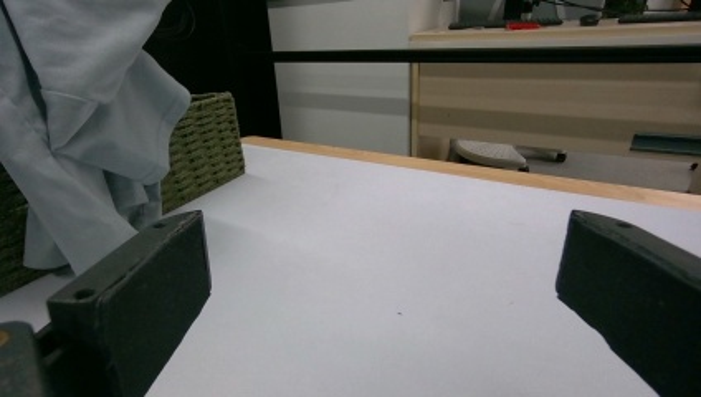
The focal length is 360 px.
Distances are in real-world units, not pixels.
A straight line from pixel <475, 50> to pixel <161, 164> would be 103.9cm long.
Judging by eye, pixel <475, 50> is 110.4cm from the camera.
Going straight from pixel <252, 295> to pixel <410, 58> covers 108.9cm.
